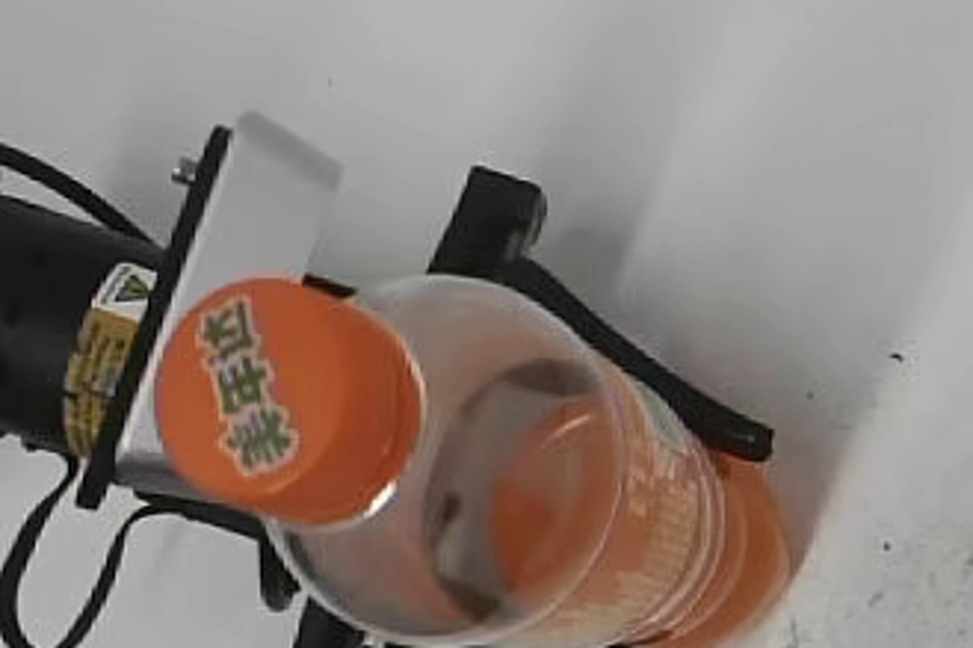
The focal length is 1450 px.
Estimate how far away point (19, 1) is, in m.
0.505
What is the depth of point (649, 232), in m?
0.419
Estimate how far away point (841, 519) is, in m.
0.392
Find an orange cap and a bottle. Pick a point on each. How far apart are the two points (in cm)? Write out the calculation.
Orange cap: pixel (288, 395), depth ≈ 18.0 cm
Bottle: pixel (453, 468), depth ≈ 20.5 cm
Difference across the image ≈ 2.1 cm
Depth difference = 20.5 − 18.0 = 2.5 cm
Straight-line distance = √(difference across the image² + depth difference²) = √(2.1² + 2.5²) = 3.3 cm
